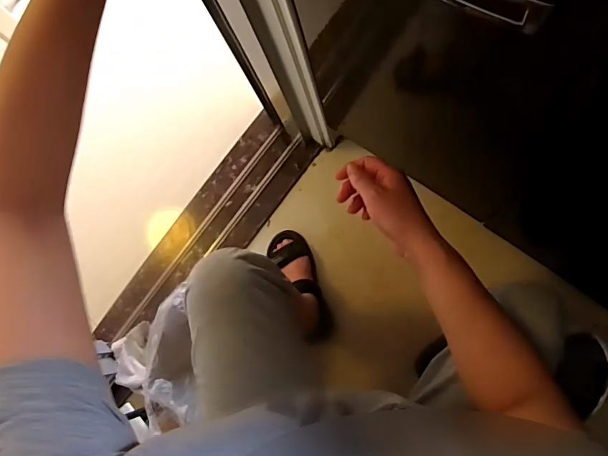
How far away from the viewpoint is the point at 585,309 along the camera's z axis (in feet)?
2.45

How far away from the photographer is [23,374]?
6.68 inches

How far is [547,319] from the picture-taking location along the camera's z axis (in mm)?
403

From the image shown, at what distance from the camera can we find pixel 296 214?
957 mm

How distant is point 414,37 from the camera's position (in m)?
0.98

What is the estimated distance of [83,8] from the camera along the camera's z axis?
0.748ft

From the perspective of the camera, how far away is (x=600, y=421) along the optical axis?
2.342ft

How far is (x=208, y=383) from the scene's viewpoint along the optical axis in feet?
1.70

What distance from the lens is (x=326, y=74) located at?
96.9cm

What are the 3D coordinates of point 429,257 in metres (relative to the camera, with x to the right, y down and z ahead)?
(0.117, 0.030, 0.401)

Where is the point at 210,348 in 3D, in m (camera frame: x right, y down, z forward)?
(-0.108, 0.144, 0.498)
